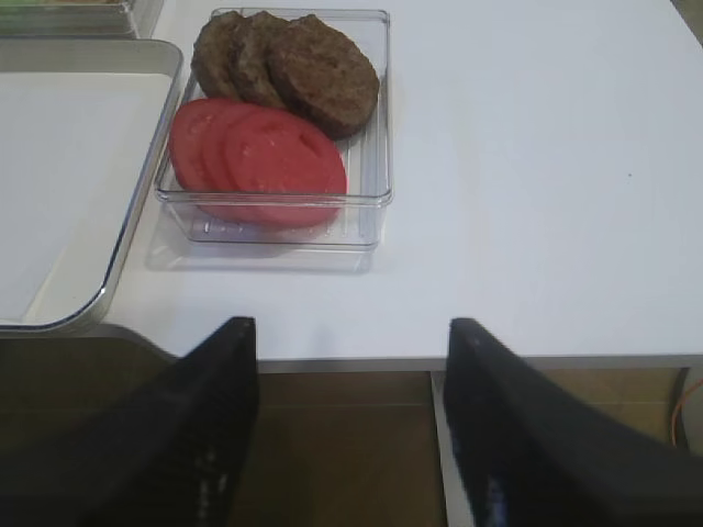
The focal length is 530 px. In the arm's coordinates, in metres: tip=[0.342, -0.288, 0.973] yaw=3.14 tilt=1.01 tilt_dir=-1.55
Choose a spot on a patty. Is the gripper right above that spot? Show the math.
Patty: pixel (325, 81)
Spot straight below the gripper: (362, 499)
Error right in the image ≈ -0.021 m
Error up in the image ≈ 0.244 m
Image right, in the arm's axes = (cos(yaw), sin(yaw)) = (cos(3.14), sin(3.14)) = (-1.000, 0.002)
Image up, in the arm's axes = (-sin(yaw), cos(yaw)) = (-0.002, -1.000)
Move = error right × image right + error up × image up = -0.021 × (-1.000, 0.002) + 0.244 × (-0.002, -1.000) = (0.021, -0.244) m
New position = tip + move = (0.342, -0.288) + (0.021, -0.244) = (0.363, -0.532) m
Distance to move = √(0.021² + (-0.244)²) = 0.245 m
Lined up (within 0.02 m)? 0.245 ≥ 0.02, so no
